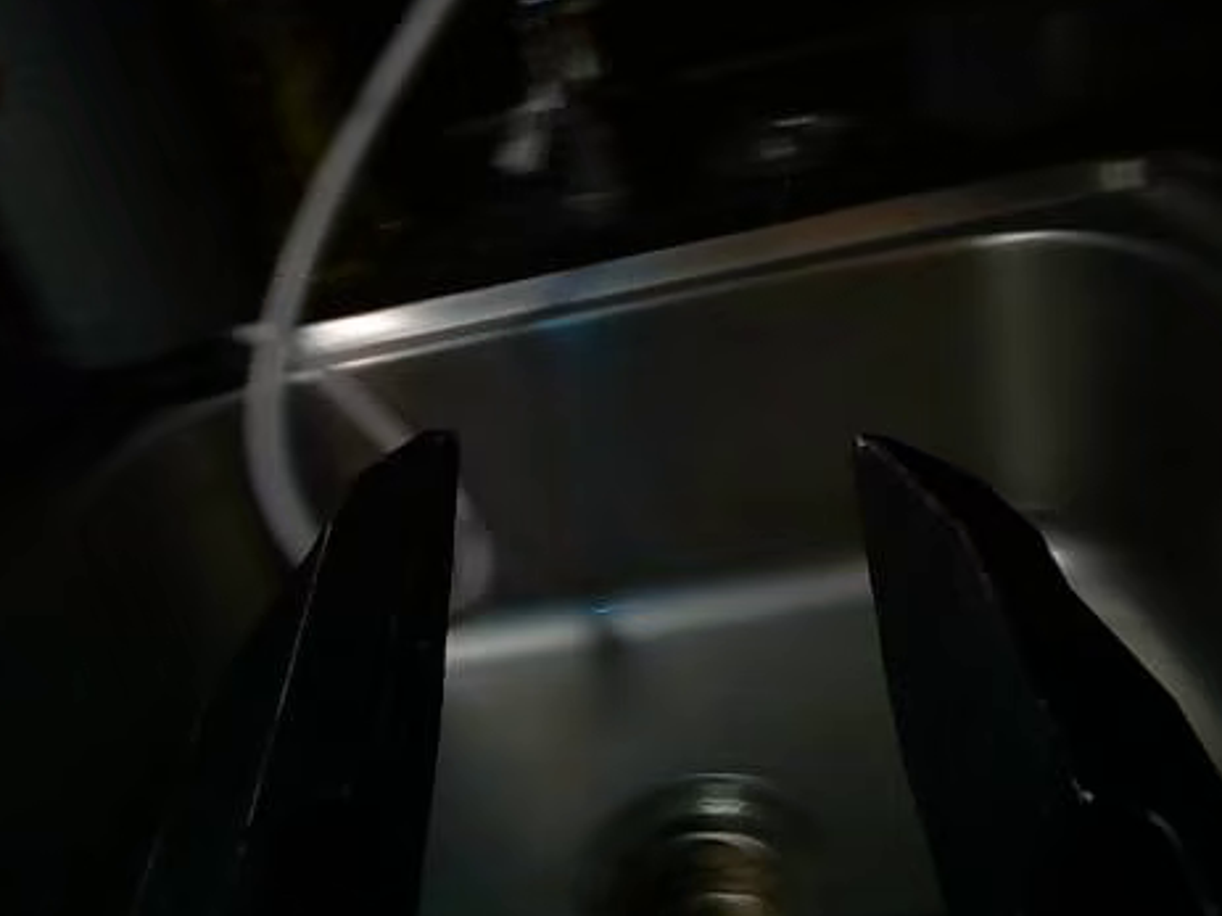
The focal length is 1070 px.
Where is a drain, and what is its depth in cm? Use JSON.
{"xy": [695, 867], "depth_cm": 47.2}
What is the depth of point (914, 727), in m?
0.090
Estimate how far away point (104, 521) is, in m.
0.497
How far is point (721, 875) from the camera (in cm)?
46.6
